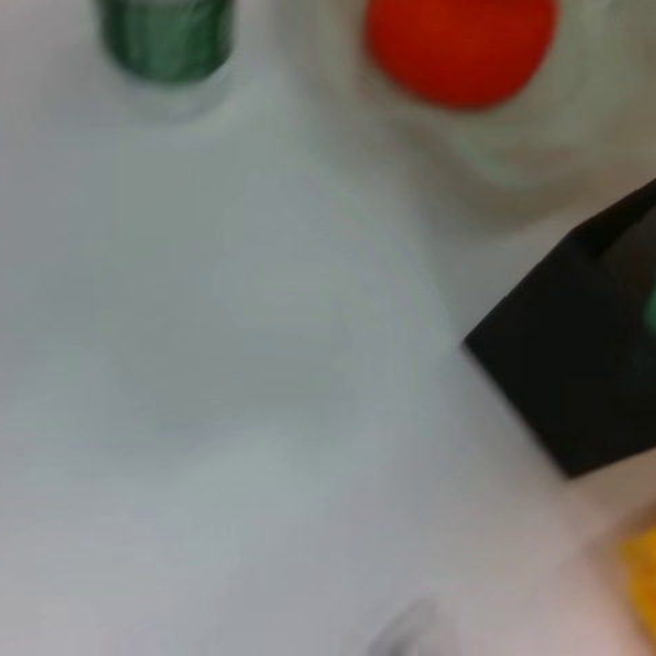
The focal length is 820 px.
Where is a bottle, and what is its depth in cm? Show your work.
Location: (166, 34)
Opposite edges: (112, 59), (227, 59)
Size in pixels = 227 - 112 = 115 px
Actual size ~ 4.8 cm
Distance from the camera = focal length * actual size / size in pixels = 820 * 4.8 / 115 = 34.2 cm
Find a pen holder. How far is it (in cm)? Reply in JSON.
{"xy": [599, 357], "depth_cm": 27.3}
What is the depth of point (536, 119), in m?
0.392
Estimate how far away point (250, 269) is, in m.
0.357
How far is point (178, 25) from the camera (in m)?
0.318
